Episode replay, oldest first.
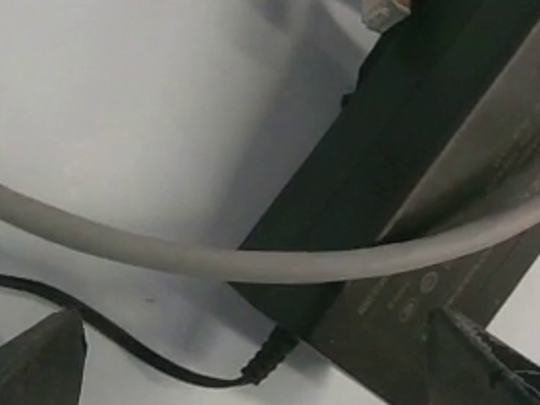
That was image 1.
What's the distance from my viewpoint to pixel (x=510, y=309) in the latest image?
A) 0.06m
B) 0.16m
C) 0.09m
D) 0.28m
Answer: D) 0.28m
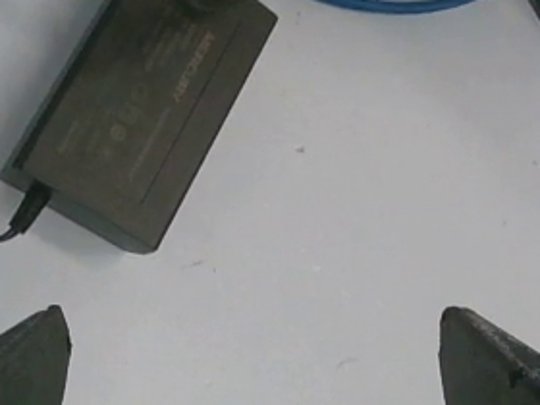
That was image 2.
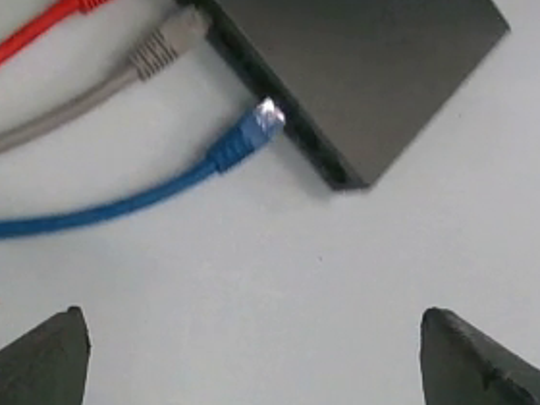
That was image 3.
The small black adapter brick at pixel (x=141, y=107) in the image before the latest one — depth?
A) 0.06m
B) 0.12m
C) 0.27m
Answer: C) 0.27m
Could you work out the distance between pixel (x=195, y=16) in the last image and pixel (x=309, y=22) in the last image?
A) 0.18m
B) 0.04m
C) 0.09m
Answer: B) 0.04m
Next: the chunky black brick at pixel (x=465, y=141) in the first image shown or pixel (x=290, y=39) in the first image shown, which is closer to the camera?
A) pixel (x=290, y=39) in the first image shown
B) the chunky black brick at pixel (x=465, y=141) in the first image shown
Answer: B) the chunky black brick at pixel (x=465, y=141) in the first image shown
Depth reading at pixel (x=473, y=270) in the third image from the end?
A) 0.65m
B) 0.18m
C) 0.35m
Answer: B) 0.18m
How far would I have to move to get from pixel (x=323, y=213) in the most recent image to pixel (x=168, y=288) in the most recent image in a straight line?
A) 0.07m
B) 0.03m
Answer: A) 0.07m
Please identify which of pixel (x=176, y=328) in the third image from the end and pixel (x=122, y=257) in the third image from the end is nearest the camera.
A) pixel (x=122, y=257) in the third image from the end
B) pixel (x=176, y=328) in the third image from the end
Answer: A) pixel (x=122, y=257) in the third image from the end
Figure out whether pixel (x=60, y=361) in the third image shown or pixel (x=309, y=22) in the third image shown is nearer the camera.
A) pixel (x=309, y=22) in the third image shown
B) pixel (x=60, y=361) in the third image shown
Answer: B) pixel (x=60, y=361) in the third image shown
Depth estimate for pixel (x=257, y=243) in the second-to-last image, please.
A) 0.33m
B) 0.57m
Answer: A) 0.33m
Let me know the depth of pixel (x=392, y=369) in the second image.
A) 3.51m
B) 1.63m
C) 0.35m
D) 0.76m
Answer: C) 0.35m
